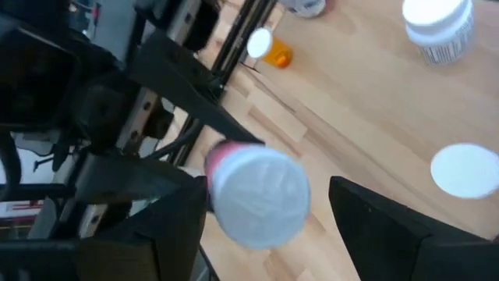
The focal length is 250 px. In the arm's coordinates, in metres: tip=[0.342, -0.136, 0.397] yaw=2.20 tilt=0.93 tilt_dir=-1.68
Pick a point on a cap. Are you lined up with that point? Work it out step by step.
Cap: pixel (259, 194)
Spot straight below the gripper: (271, 185)
Error right in the picture ≈ 0.006 m, after correcting for the viewing angle (in raw pixels, the point is left of the landing spot)
Error up in the picture ≈ -0.005 m
Picture right, in the arm's axes = (cos(yaw), sin(yaw)) = (cos(2.20), sin(2.20)) = (-0.589, 0.808)
Picture up, in the arm's axes = (-sin(yaw), cos(yaw)) = (-0.808, -0.589)
Move = error right · picture right + error up · picture up = 0.006 · (-0.589, 0.808) + (-0.005) · (-0.808, -0.589) = (0.001, 0.008) m
Target = tip + move = (0.342, -0.136) + (0.001, 0.008) = (0.343, -0.128) m
Length of the move = √(0.001² + 0.008²) = 0.008 m
Lined up (within 0.02 m)? 0.008 < 0.02, so yes
